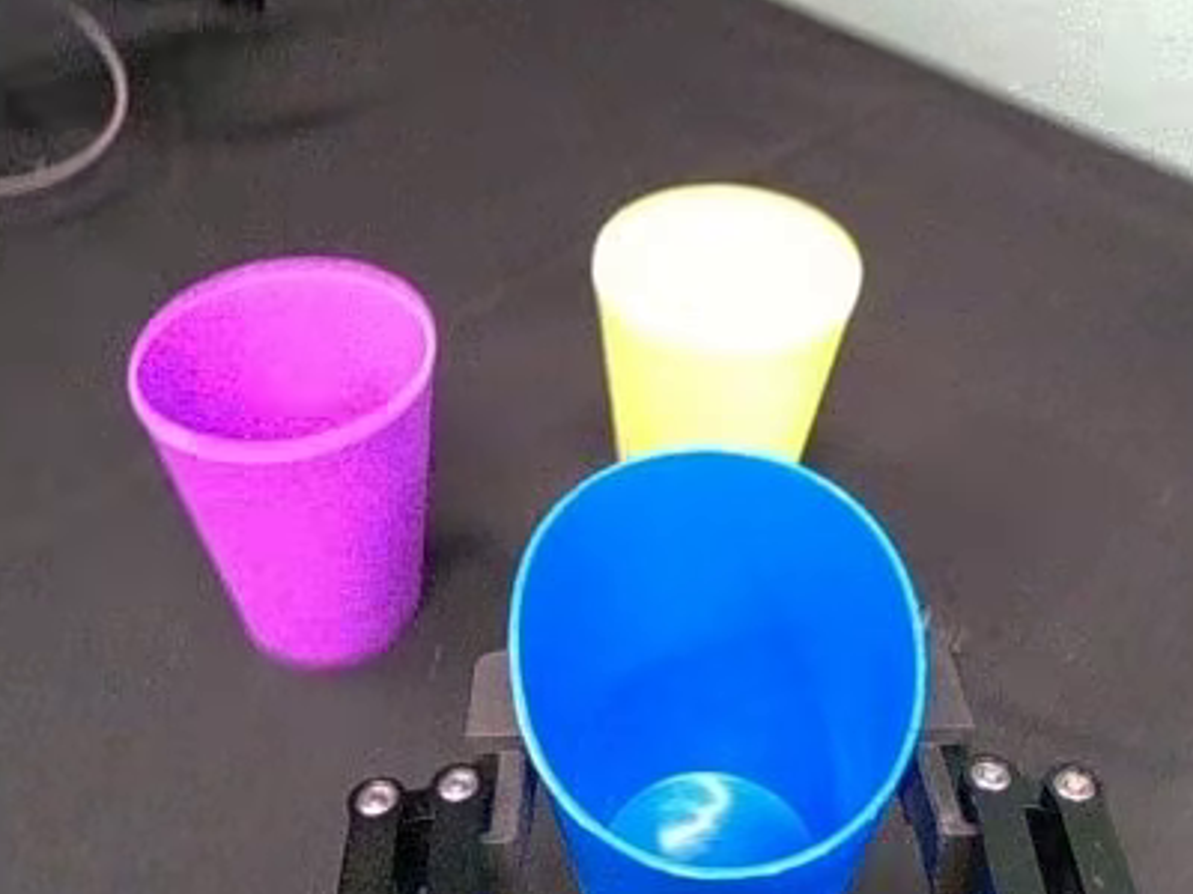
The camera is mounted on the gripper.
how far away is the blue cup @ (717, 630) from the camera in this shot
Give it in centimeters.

19.3 centimeters.

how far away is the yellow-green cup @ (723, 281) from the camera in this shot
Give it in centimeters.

28.4 centimeters.

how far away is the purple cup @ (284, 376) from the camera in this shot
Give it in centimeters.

28.6 centimeters.

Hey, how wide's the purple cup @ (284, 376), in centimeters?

5.6 centimeters.

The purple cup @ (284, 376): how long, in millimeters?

93 millimeters.

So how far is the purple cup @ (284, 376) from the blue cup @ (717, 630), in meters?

0.141 meters.

